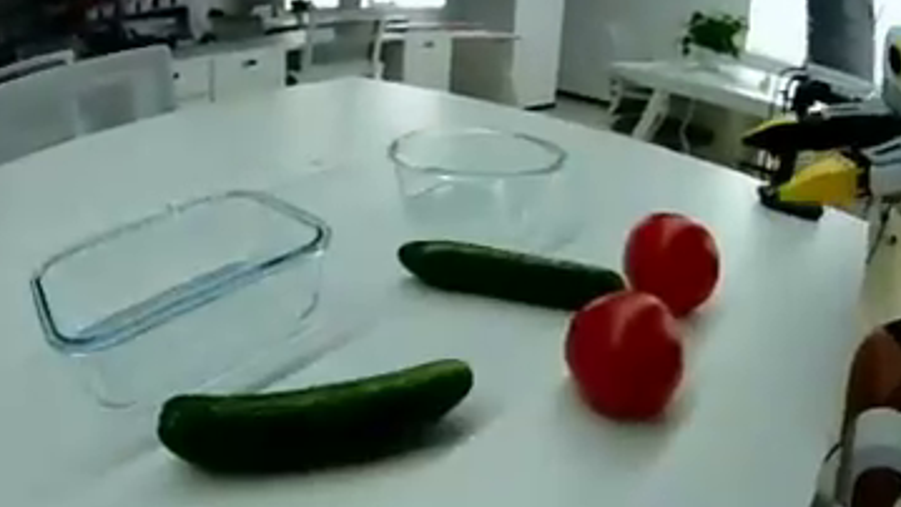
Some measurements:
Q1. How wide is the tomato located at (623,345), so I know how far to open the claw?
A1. 6.2 cm

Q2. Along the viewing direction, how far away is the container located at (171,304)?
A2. 24.3 cm

